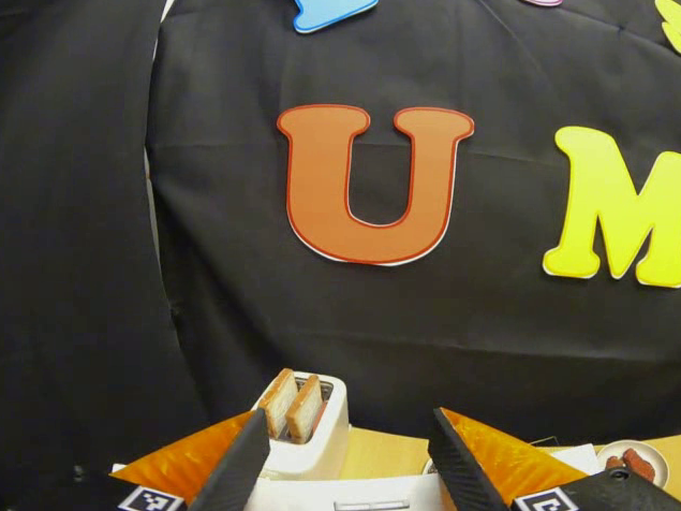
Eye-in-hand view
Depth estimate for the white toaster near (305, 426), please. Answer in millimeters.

356 millimeters

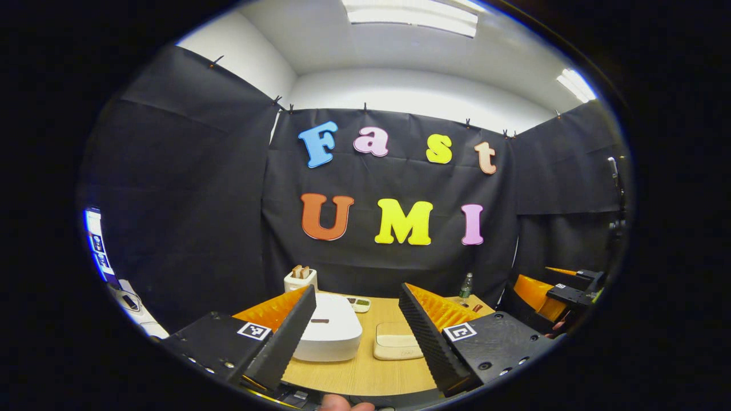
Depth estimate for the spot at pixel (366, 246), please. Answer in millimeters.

1006 millimeters

